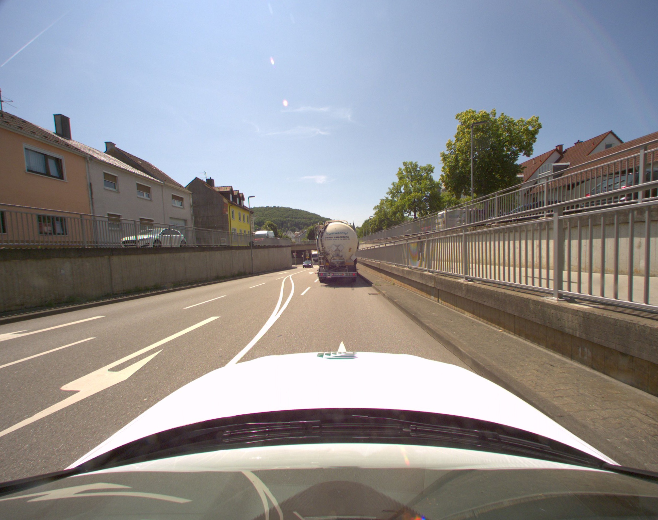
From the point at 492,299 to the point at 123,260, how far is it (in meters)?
14.1

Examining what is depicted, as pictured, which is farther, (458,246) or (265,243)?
(265,243)

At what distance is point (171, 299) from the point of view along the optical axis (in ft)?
33.1

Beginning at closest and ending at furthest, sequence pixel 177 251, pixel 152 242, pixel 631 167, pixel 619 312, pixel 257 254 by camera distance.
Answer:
pixel 619 312
pixel 631 167
pixel 152 242
pixel 177 251
pixel 257 254

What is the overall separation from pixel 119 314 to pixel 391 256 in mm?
11800

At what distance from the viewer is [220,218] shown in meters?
40.3

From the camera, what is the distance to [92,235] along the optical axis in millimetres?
17063

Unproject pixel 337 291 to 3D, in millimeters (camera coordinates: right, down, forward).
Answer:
(183, 1550, 11783)

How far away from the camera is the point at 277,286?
47.4ft

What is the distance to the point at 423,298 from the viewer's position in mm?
8079

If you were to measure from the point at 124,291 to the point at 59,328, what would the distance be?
5981mm

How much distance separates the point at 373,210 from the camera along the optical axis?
45258 millimetres

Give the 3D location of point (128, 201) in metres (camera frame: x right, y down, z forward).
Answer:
(-16.94, -4.68, 20.33)

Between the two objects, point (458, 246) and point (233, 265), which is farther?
point (233, 265)

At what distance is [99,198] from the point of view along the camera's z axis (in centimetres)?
1780

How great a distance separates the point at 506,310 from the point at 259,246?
2847 centimetres

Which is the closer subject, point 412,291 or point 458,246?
point 458,246

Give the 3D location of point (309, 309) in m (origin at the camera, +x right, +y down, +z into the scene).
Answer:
(-0.75, 1.55, 7.50)

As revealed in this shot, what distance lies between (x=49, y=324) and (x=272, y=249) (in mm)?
30198

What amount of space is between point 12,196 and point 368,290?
1901 centimetres

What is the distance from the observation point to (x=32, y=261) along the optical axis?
7.83 meters

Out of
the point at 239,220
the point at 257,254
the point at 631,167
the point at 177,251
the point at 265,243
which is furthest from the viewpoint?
the point at 239,220

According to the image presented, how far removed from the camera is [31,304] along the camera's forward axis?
7.74 m
